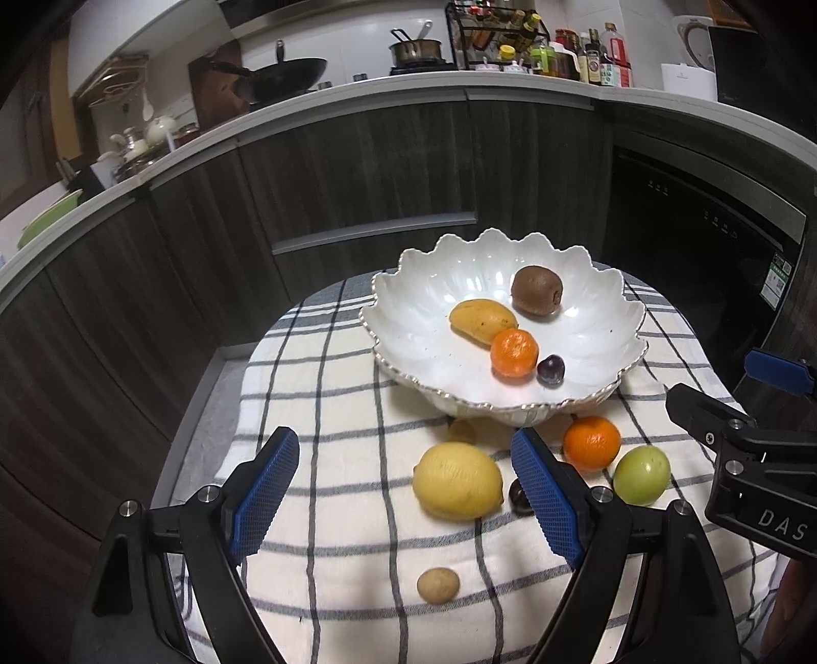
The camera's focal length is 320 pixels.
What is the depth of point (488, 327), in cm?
30.5
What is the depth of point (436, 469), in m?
0.189
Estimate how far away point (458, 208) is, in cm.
78.1
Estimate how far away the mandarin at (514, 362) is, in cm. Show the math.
Real span ≈ 5.0 cm
Endpoints: (514, 328), (514, 382)
Span in the image = 382 - 328 = 54 px
Distance = focal length × real span / span in the image = 320 × 5.0 / 54 = 29.6 cm
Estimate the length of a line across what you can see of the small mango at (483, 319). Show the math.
Real span ≈ 4.8 cm
Endpoints: (472, 340), (494, 301)
Span in the image = √((494 - 472)² + (340 - 301)²) = 45 px
